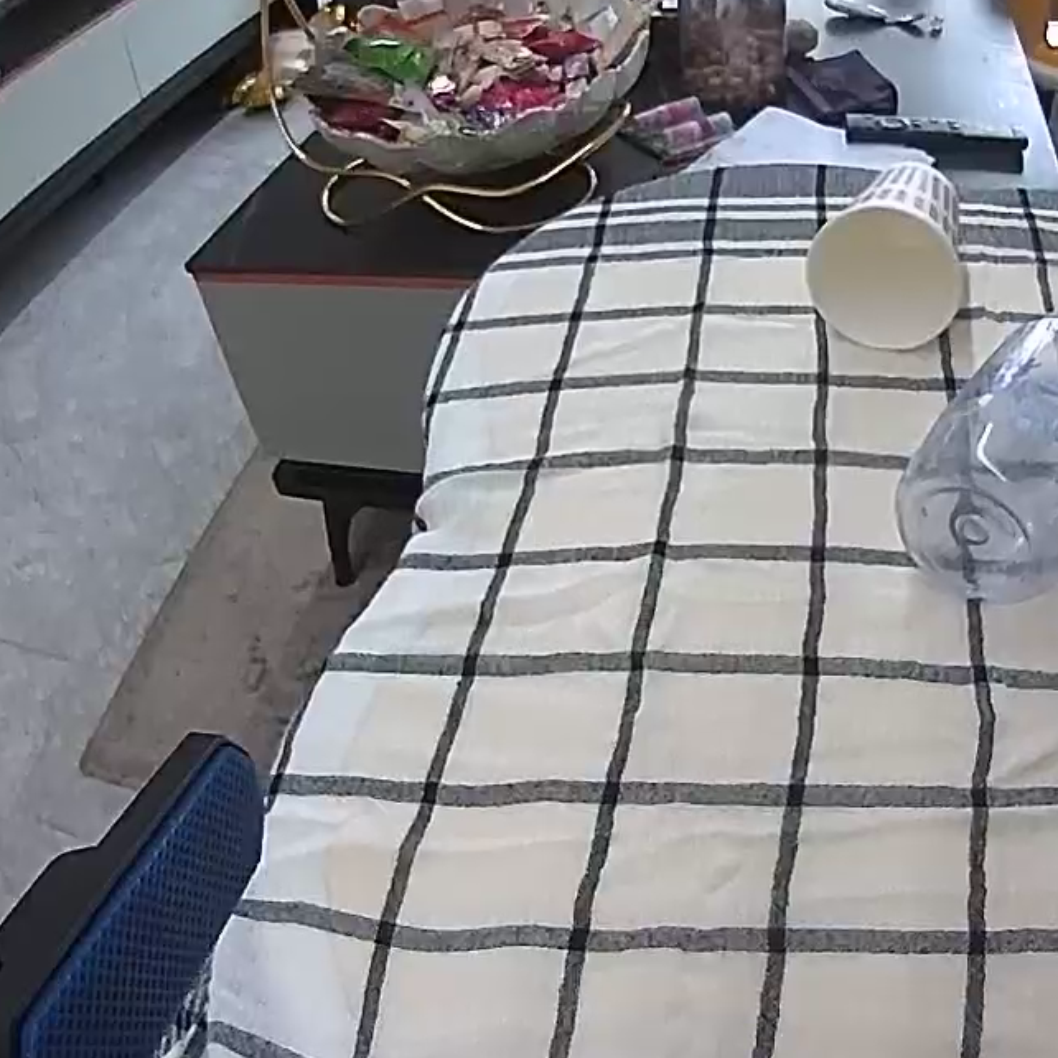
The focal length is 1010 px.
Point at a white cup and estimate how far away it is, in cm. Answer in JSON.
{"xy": [887, 277], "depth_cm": 45.2}
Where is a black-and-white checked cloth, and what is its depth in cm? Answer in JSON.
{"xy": [686, 1057], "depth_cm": 24.9}
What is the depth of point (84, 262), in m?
1.564
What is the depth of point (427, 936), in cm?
27.8
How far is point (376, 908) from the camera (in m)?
0.285
